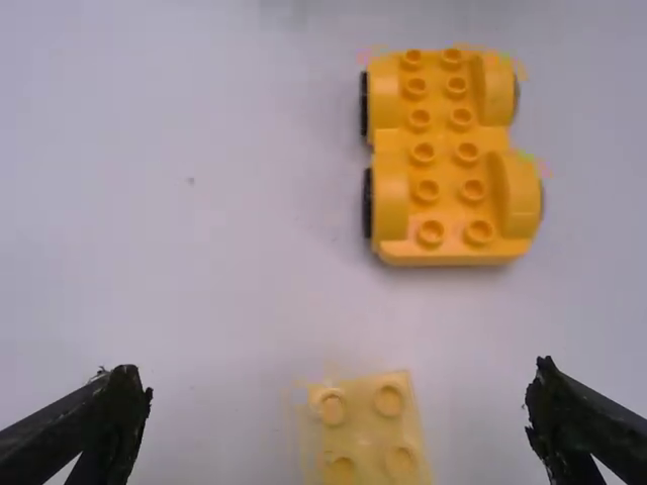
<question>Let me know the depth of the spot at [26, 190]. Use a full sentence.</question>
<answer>The z-distance from the camera to the spot at [26, 190] is 17.9 cm.</answer>
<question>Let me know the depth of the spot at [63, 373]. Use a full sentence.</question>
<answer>The z-distance from the camera to the spot at [63, 373] is 14.5 cm.</answer>
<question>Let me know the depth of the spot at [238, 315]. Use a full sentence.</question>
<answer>The z-distance from the camera to the spot at [238, 315] is 15.1 cm.</answer>
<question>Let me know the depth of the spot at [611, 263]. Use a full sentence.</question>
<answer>The z-distance from the camera to the spot at [611, 263] is 15.1 cm.</answer>
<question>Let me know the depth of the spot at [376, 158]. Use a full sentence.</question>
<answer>The z-distance from the camera to the spot at [376, 158] is 14.6 cm.</answer>
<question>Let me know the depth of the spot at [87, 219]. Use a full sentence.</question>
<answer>The z-distance from the camera to the spot at [87, 219] is 17.1 cm.</answer>
